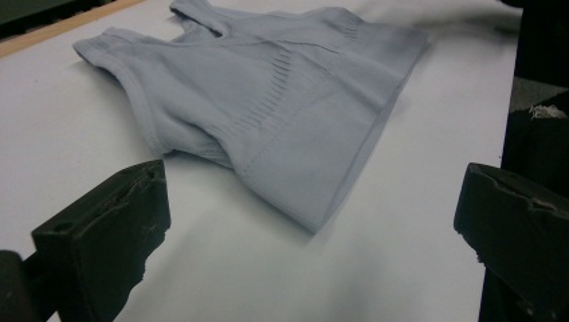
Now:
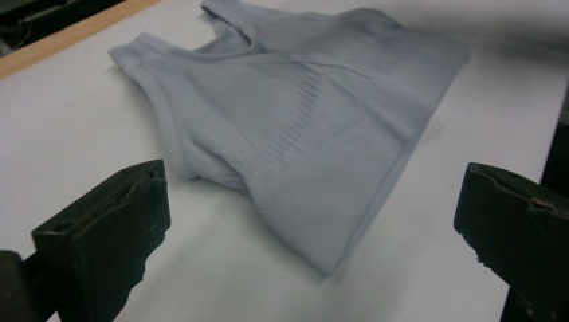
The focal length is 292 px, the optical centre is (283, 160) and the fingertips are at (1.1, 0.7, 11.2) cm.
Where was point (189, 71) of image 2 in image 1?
[161, 53]
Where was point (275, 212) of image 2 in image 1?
[257, 173]
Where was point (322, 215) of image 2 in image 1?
[304, 175]
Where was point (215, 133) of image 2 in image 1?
[189, 104]
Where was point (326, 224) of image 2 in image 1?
[309, 183]
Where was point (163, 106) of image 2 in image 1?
[133, 85]
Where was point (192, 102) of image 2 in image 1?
[165, 79]
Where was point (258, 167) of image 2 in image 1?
[236, 132]
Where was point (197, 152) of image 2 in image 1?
[172, 123]
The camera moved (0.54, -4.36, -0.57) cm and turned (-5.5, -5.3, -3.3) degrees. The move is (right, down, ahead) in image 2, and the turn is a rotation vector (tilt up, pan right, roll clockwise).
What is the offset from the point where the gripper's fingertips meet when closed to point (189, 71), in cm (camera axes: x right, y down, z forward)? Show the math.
Same point in image 1: (161, 53)
Lens distortion: small
Without the rotation = (161, 53) rotated by (5.5, 5.3, 3.3) degrees = (194, 18)
Parallax in y = 18 - 71 = -53 px
Pixels from centre = 18 - 160 = -142 px
Depth = (focal length × move down - pixels from centre × move ahead) / parallax = (292 × (-4.36) - (-142) × (-0.57)) / (-53) = (-1273.12 - 80.94) / (-53) = -1354.06 / (-53) = 25.5 cm
Right of the camera = (x - centre x) × depth / focal length = (189 - 283) × 25.5 / 292 = -8.2 cm
Down from the camera = (y - centre y) × depth / focal length = (71 - 160) × 25.5 / 292 = -7.8 cm
From the fingertips = (right, down, depth) - fingertips = (-8.2, -7.8, 25.5) - (1.1, 0.7, 11.2) = (-9.3, -8.5, 14.3) cm
Between the fingers? no
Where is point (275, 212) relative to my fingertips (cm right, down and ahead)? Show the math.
Same point in image 1: (257, 173)
Lens distortion: small
Without the rotation = (257, 173) rotated by (5.5, 5.3, 3.3) degrees = (284, 144)
Parallax in y = 144 - 212 = -68 px
Pixels from centre = 144 - 160 = -16 px
Depth = (focal length × move down - pixels from centre × move ahead) / parallax = (292 × (-4.36) - (-16) × (-0.57)) / (-68) = (-1273.12 - 9.12) / (-68) = -1282.24 / (-68) = 18.9 cm
Right of the camera = (x - centre x) × depth / focal length = (275 - 283) × 18.9 / 292 = -0.5 cm
Down from the camera = (y - centre y) × depth / focal length = (212 - 160) × 18.9 / 292 = 3.4 cm
From the fingertips = (right, down, depth) - fingertips = (-0.5, 3.4, 18.9) - (1.1, 0.7, 11.2) = (-1.6, 2.7, 7.7) cm
Between the fingers? no
